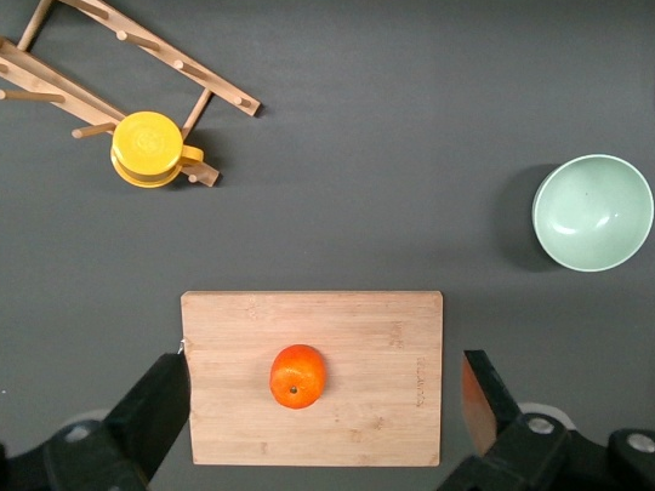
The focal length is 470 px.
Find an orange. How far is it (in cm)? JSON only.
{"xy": [297, 375], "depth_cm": 55.2}
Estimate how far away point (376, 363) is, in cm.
60.4
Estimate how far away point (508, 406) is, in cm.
11.6
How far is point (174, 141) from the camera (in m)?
0.490
